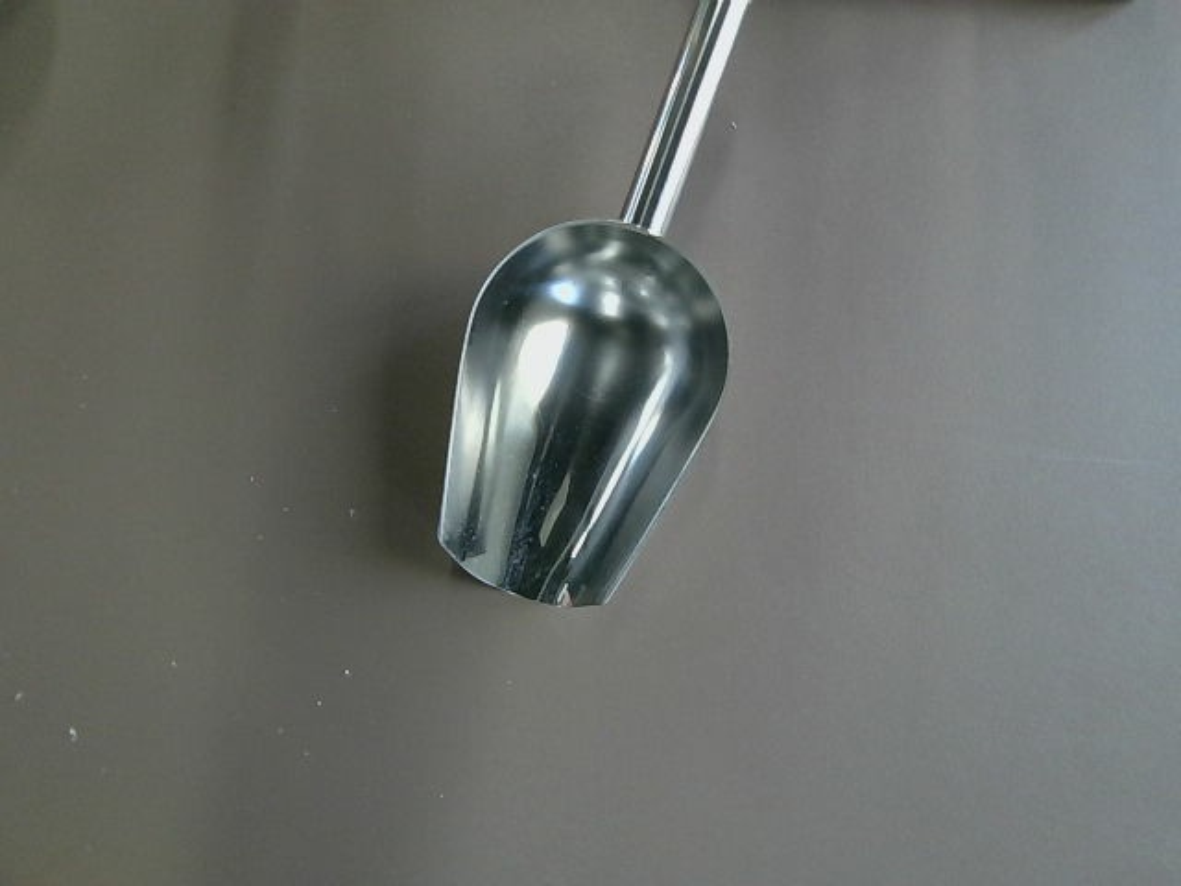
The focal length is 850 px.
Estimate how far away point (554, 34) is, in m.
0.362
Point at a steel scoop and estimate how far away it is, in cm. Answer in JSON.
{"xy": [593, 368], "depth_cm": 32.8}
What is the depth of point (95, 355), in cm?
35.4
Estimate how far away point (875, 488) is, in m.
0.342
